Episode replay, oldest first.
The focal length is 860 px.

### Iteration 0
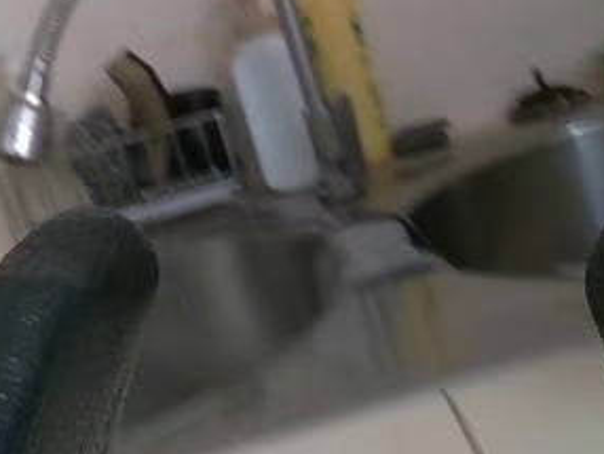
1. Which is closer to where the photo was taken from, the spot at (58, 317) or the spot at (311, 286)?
Comparing how far the spot at (58, 317) and the spot at (311, 286) are from the camera, the nearer is the spot at (58, 317).
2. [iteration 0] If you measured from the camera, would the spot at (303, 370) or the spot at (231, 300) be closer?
Between the spot at (231, 300) and the spot at (303, 370), the nearer to the camera turns out to be the spot at (303, 370).

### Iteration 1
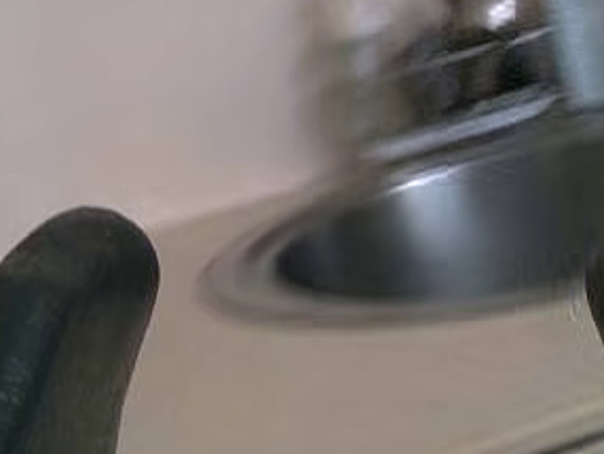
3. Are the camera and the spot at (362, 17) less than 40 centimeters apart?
No.
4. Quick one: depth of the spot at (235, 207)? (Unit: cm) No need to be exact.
The photo places the spot at (235, 207) at a depth of 80 centimeters.
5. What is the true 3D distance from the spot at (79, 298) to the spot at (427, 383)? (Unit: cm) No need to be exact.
The segment joining the spot at (79, 298) and the spot at (427, 383) has a length of 29 centimeters.
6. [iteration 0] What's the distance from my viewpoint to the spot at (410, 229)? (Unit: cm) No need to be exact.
Relative to the camera, the spot at (410, 229) sits at a depth of 57 centimeters.
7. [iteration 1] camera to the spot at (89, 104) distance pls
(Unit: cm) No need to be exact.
From where the picture was taken, the spot at (89, 104) is about 80 centimeters away.
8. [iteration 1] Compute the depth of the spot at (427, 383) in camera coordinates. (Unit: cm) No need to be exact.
The photo places the spot at (427, 383) at a depth of 35 centimeters.
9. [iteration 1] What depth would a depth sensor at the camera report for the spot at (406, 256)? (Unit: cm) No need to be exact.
The spot at (406, 256) has a depth from the camera of 73 centimeters.
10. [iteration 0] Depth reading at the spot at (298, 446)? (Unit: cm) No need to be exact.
The depth of the spot at (298, 446) is 29 centimeters.
